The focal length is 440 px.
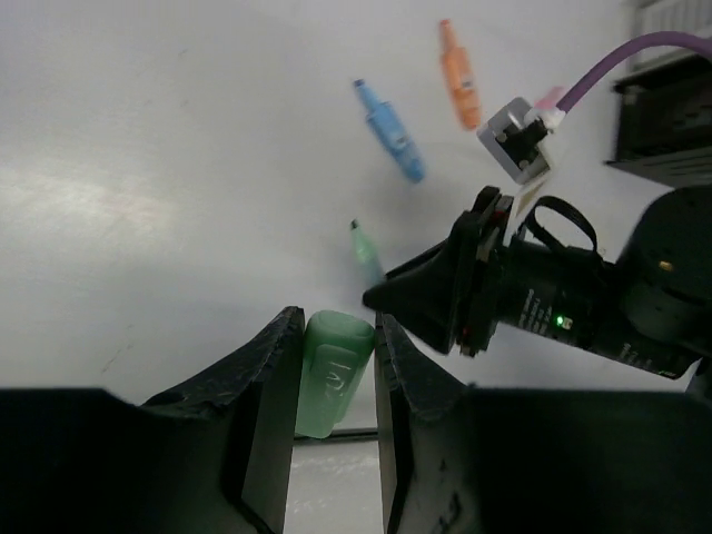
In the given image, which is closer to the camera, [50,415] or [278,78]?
[50,415]

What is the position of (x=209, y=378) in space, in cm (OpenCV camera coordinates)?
(-2.9, 2.1, 8.6)

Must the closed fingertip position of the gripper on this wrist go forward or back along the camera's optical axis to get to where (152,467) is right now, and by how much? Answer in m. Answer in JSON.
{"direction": "back", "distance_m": 0.104}

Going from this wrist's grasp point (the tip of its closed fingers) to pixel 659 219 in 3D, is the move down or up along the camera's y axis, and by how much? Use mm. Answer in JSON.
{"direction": "up", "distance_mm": 39}

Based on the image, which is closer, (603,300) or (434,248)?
(603,300)

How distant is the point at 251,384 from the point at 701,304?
0.190m

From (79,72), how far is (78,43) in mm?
21

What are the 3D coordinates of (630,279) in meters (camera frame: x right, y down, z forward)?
(0.126, 0.004, 0.199)

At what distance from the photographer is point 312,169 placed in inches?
15.75

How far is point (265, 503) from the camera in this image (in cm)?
8.4

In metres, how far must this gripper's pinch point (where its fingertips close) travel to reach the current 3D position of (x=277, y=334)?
0.037

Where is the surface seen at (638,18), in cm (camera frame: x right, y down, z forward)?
(37.5, -33.6, 57.5)

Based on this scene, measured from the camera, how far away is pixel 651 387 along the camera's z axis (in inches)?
25.87

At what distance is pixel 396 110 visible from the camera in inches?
17.16

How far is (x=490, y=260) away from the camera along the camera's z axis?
0.251 m

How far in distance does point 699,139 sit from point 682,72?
0.305ft

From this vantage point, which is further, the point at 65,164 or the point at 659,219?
the point at 65,164

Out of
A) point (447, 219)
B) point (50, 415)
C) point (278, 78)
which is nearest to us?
point (50, 415)

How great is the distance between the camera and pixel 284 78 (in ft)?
1.261

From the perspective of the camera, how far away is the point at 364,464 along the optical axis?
1.422ft

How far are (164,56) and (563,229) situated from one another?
18.88 inches

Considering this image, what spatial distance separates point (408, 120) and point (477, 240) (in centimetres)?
23.3

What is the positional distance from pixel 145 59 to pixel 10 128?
0.107m

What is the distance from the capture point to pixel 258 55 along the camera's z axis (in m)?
0.374

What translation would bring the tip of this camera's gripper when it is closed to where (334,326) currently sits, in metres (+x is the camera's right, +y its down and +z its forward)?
(0.000, 0.000, -0.017)

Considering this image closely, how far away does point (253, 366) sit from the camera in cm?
9.3

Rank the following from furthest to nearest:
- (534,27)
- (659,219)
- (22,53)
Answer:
(534,27), (22,53), (659,219)
